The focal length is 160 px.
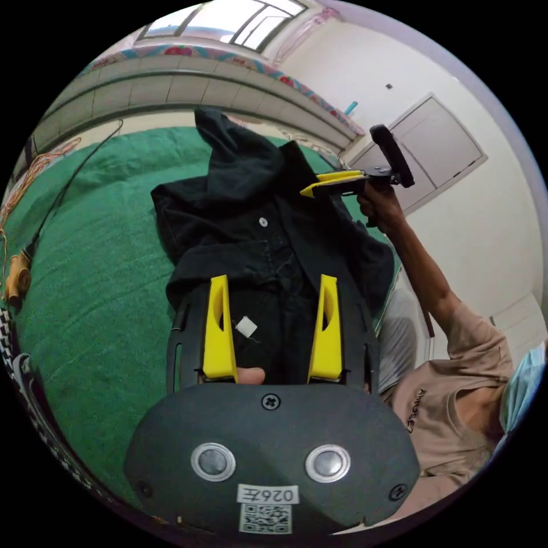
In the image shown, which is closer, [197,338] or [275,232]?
[197,338]

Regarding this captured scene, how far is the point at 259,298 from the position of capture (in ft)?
0.69

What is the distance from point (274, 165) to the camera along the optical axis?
0.25 m

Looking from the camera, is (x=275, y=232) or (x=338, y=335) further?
(x=275, y=232)

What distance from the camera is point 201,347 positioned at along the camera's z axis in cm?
7.1

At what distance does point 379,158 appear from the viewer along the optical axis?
5.044 ft

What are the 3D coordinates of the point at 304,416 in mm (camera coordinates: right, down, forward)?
(9, 46, 41)

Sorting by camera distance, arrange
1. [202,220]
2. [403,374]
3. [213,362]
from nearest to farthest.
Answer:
[213,362] → [202,220] → [403,374]

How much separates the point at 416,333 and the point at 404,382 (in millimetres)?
166

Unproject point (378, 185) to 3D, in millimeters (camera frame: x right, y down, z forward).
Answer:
(181, -167, 225)

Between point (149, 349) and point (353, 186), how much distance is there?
0.37 metres

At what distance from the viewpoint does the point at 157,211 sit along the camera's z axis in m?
0.17

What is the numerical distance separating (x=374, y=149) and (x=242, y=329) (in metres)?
2.63

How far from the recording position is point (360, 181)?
0.22m

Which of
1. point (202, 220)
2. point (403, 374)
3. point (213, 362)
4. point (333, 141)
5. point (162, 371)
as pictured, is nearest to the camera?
point (213, 362)

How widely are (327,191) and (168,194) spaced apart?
0.811ft

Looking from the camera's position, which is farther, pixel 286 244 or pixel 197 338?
pixel 286 244

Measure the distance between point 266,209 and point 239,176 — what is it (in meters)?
0.08

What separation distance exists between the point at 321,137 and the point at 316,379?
2.18m

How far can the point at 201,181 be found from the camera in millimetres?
223

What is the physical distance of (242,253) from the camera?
21.8 cm

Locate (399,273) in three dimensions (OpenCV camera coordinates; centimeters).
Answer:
(53.8, -2.6, 58.5)

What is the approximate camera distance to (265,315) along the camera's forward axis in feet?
0.68
